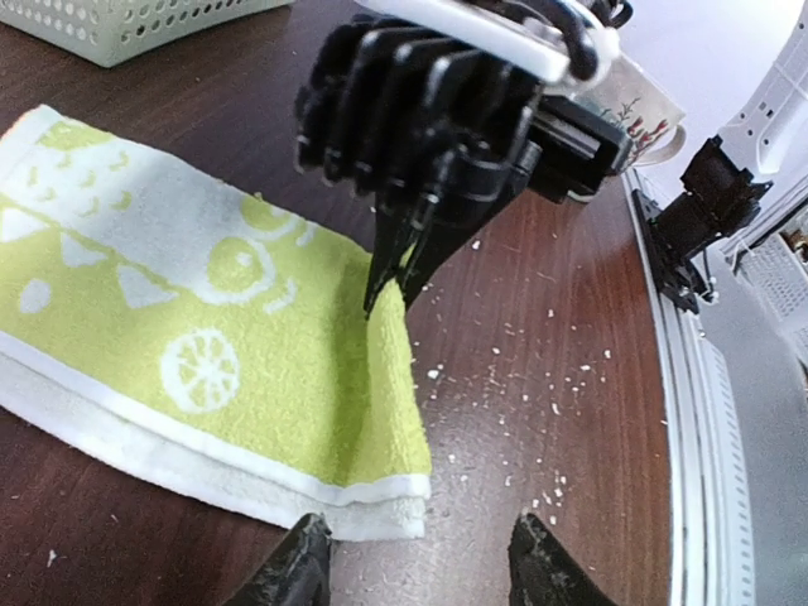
how far to strafe and how far to raise or lower to aim at the basket at pixel (x=107, y=32)
A. right: 20 cm; down: 18 cm
B. right: 20 cm; up: 18 cm
C. left: 20 cm; down: 18 cm
D. left: 20 cm; up: 18 cm
D.
how far left-right is the towel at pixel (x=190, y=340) relative to the hand
A. left: 8 cm
B. right: 8 cm
A.
Vertically, in the gripper's view, how far is the towel from the jaws' center line?
A. up: 2 cm
B. down: 2 cm
A.
How far forward is the towel, measured from the fingertips along where the gripper points?
A. 6 cm
B. 24 cm
C. 50 cm
D. 12 cm
A.
